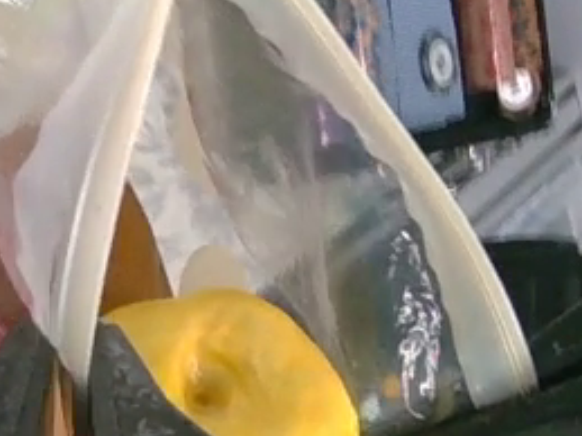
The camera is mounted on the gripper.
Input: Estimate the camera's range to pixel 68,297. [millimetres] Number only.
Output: 128
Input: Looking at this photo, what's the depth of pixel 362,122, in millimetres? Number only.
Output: 170
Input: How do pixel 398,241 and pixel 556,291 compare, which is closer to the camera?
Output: pixel 398,241
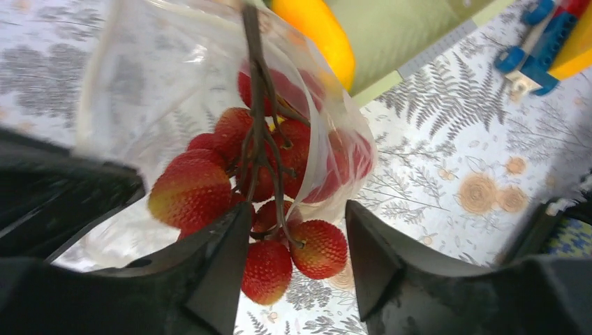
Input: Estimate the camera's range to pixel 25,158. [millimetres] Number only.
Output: 104
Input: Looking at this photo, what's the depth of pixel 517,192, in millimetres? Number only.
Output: 341
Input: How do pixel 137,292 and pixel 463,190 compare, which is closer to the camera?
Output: pixel 137,292
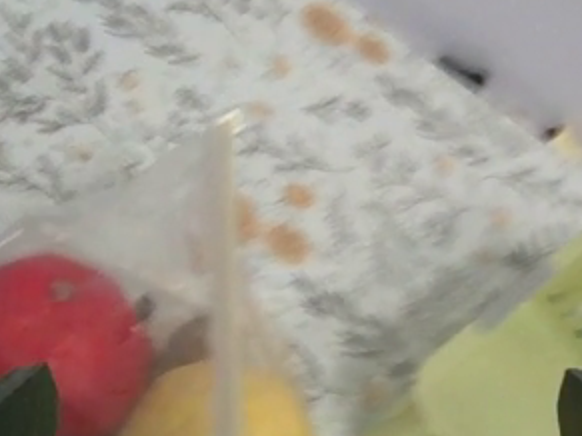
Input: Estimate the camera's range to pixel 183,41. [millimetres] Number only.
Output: 590
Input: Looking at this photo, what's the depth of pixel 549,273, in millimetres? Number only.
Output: 510
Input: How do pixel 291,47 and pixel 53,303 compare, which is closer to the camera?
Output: pixel 53,303
